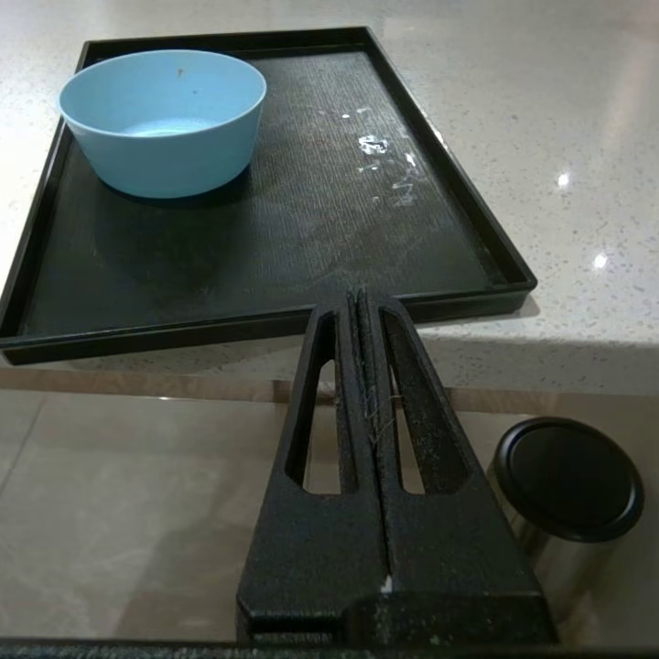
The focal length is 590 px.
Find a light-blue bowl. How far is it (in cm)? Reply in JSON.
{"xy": [158, 106], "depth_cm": 39.7}
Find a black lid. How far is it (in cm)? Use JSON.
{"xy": [566, 472], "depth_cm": 83.9}
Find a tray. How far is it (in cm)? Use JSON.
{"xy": [350, 211], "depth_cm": 33.2}
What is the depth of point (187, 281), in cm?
29.3
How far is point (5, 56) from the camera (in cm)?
50.3
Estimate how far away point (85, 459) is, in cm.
121.0
